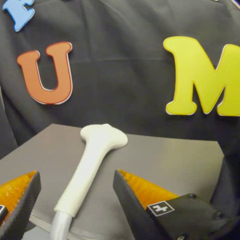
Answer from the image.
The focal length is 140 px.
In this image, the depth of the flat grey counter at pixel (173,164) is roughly 9.3 in.
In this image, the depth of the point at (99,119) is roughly 22.1 in.
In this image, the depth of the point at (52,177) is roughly 7.6 in.
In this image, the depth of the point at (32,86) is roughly 20.7 in.
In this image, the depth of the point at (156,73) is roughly 17.7 in.
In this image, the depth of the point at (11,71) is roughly 18.9 in.
